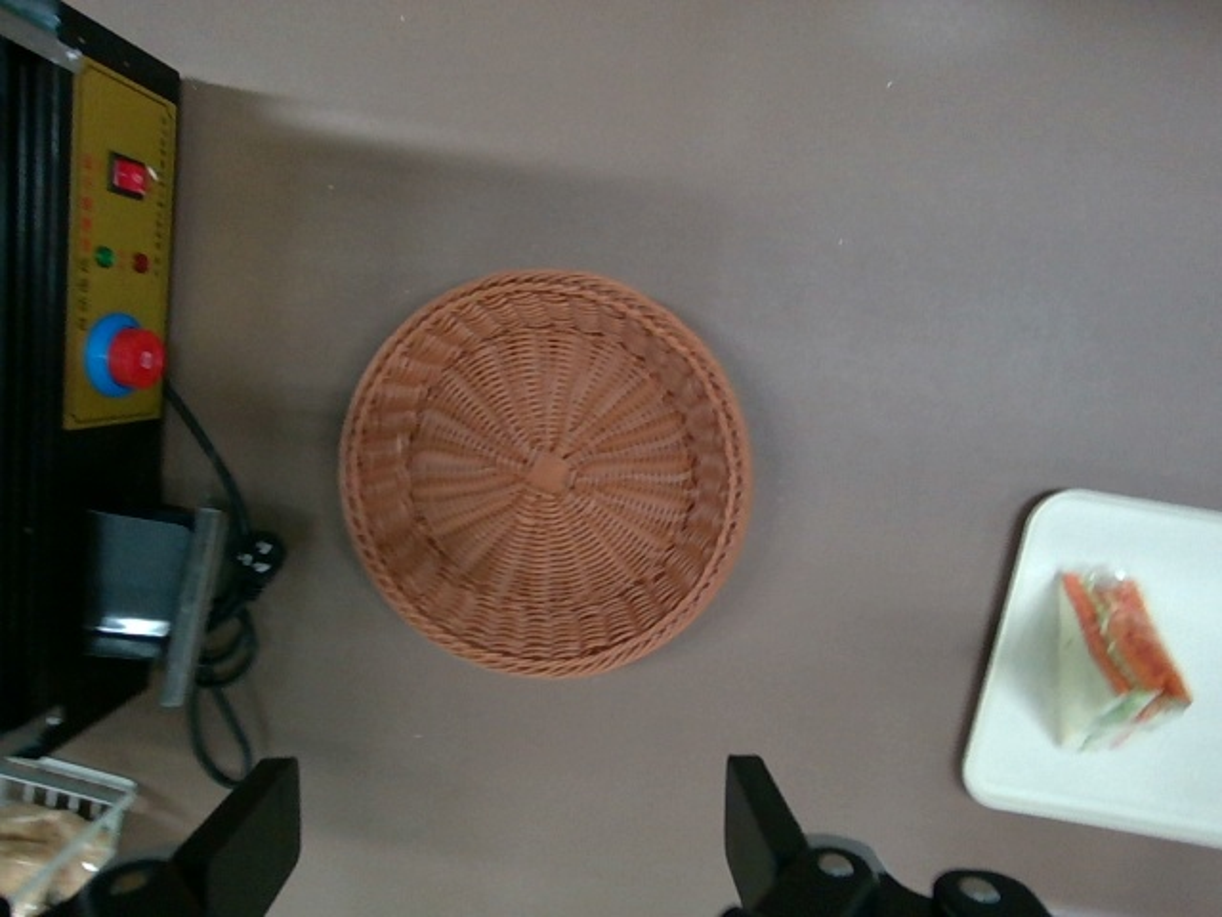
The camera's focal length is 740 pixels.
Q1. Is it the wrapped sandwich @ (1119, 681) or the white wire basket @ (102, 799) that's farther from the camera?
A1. The white wire basket.

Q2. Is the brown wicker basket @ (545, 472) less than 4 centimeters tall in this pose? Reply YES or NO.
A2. NO.

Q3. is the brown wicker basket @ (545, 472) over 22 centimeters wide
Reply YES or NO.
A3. YES.

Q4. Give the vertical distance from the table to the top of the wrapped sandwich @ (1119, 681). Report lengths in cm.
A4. About 10.4 centimeters.

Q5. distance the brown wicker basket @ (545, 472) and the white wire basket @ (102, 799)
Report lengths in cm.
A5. About 46.1 centimeters.

